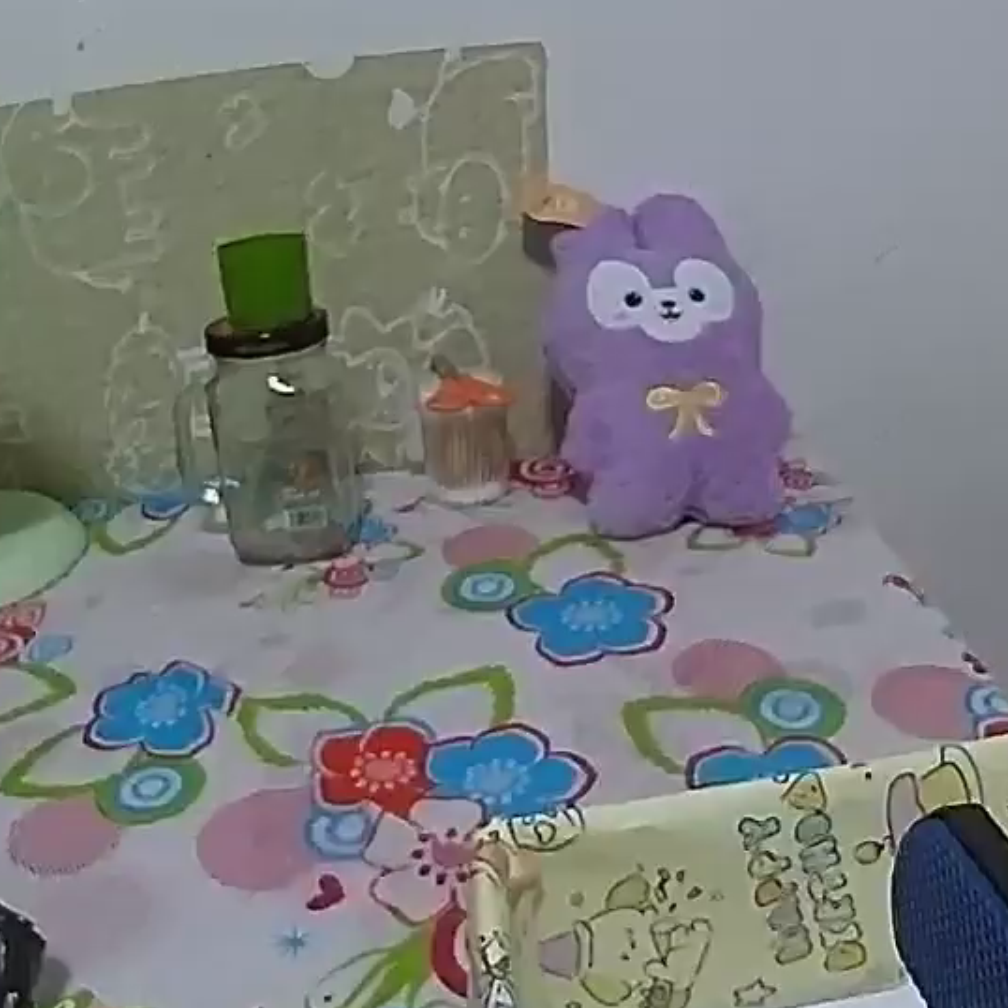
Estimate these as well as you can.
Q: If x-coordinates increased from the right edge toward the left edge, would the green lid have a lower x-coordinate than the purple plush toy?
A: No
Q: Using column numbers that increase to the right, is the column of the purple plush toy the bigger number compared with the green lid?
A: Yes
